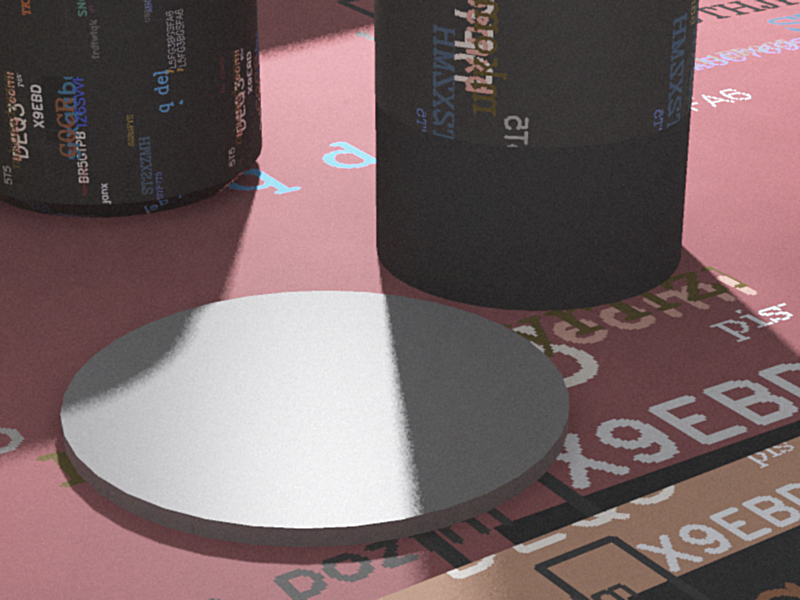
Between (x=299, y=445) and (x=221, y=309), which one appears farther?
(x=221, y=309)

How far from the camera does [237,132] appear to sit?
476 mm

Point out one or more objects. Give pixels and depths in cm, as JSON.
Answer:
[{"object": "coaster", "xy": [315, 418], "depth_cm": 36.0}]

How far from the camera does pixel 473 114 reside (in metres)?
0.400

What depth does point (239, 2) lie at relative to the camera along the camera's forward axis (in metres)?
0.465

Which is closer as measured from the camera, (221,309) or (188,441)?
(188,441)

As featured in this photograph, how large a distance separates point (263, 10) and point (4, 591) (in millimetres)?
374

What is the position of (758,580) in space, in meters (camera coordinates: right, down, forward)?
(0.042, 0.033, 0.210)

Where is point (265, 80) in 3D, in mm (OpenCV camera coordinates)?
(-43, -70, 575)

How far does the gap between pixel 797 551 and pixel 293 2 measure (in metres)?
0.475

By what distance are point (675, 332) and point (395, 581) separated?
0.119m

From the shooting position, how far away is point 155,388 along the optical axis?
1.220ft

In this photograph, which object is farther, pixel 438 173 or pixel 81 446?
pixel 438 173

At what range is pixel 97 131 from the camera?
1.485ft

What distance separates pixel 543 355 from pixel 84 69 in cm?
14.2

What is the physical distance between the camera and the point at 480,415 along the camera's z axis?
1.184 feet

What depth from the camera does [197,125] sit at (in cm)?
46.3

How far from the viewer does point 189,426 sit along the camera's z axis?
357mm
